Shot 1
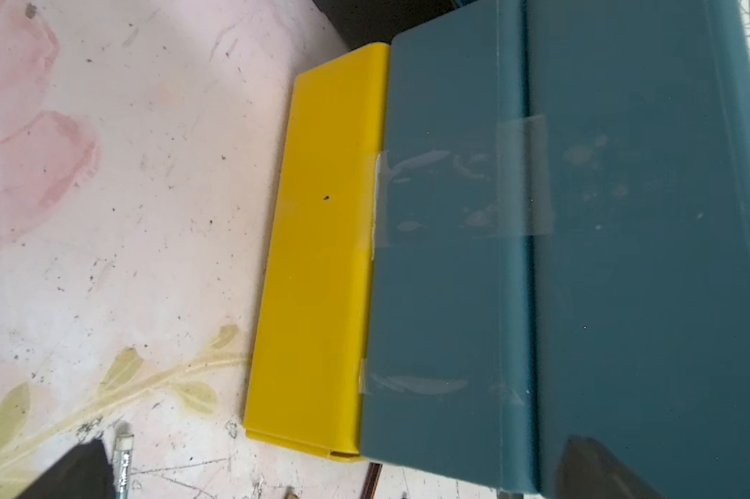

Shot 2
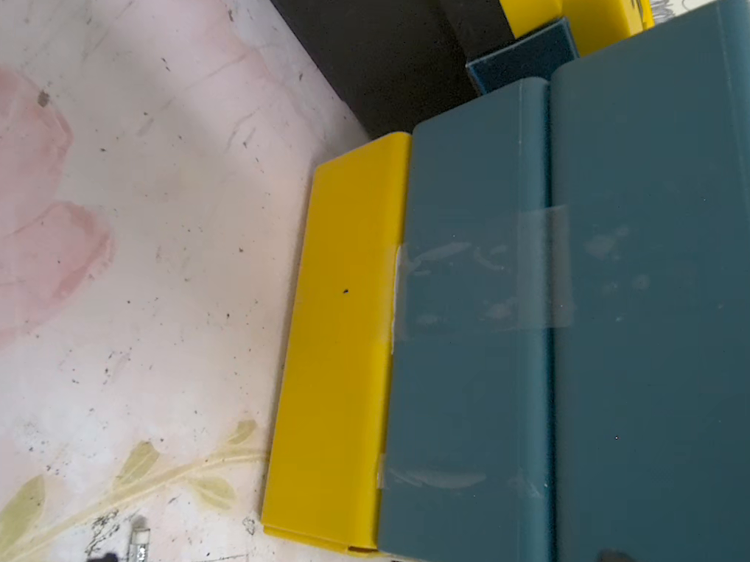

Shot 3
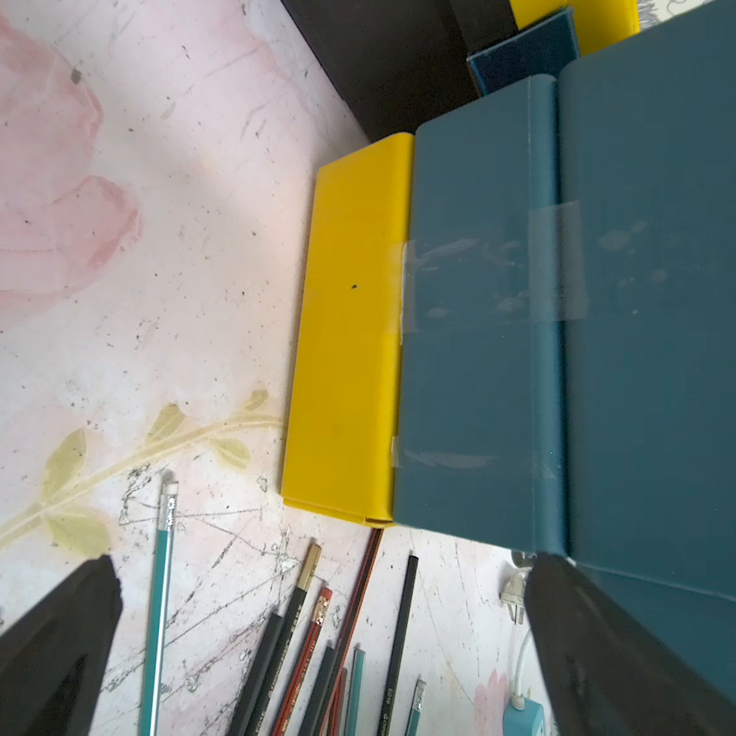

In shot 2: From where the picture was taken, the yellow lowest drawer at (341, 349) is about two hundred fifty-six millimetres away.
